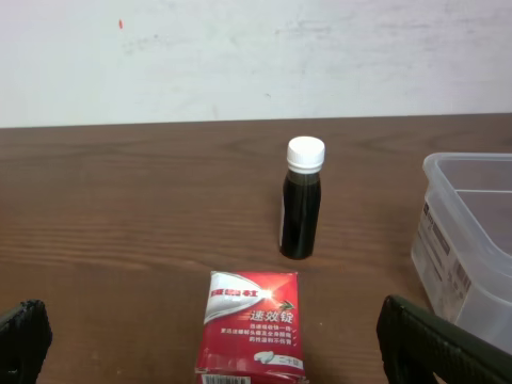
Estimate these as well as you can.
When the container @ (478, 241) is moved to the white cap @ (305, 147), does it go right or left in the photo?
Left.
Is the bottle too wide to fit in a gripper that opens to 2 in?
No.
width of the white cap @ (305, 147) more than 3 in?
No.
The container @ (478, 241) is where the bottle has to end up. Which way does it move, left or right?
Right.
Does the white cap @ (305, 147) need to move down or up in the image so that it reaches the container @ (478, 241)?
Down.
